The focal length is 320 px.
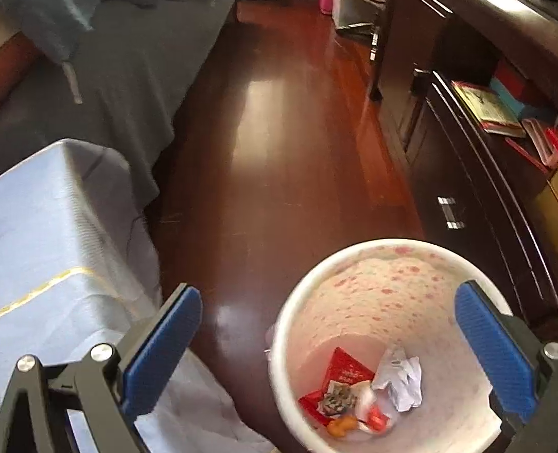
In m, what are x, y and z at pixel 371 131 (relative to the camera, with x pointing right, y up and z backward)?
(0.325, 0.336, -1.048)

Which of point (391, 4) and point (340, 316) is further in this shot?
point (391, 4)

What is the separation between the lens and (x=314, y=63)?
1346 mm

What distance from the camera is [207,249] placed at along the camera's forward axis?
2.535 feet

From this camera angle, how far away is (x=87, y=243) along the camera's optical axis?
0.651 feet

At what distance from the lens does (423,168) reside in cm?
73.4

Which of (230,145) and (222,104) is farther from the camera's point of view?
(222,104)

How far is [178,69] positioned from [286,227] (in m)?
0.546

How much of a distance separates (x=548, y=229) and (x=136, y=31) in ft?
2.734

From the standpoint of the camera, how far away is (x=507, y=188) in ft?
1.332

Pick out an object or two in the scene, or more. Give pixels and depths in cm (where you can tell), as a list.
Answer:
- bed (87,70): 37.4 cm
- red wood floor (288,121): 107.3 cm
- cloth-covered table (20,255)

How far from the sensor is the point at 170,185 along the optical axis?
0.886 meters

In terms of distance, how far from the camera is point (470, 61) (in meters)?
0.568

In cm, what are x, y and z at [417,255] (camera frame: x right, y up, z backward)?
(13.2, -3.0, -28.3)

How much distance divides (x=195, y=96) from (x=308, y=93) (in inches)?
18.00

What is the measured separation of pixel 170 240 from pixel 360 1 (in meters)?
1.538

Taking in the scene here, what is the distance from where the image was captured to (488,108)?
1.714 feet

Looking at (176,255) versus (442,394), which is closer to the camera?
(442,394)
